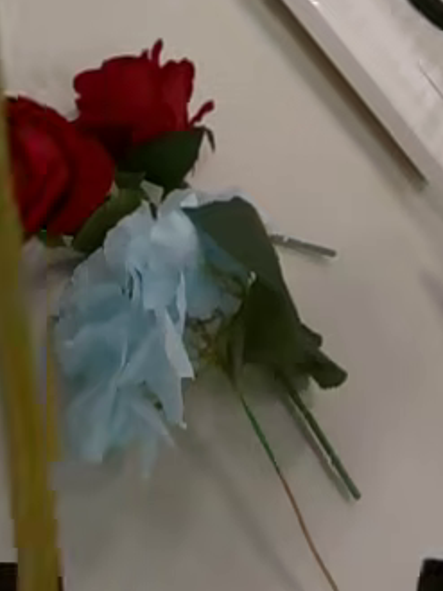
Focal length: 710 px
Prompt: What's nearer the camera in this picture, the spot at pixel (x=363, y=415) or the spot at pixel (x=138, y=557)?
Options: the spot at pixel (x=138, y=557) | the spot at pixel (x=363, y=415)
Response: the spot at pixel (x=138, y=557)

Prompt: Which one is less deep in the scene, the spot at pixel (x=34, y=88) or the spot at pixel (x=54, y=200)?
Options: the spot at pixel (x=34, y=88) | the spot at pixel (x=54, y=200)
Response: the spot at pixel (x=54, y=200)

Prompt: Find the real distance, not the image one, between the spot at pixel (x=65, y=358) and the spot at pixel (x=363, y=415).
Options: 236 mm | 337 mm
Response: 236 mm

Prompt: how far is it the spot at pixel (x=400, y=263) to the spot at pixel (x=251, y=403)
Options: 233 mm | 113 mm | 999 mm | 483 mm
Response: 233 mm

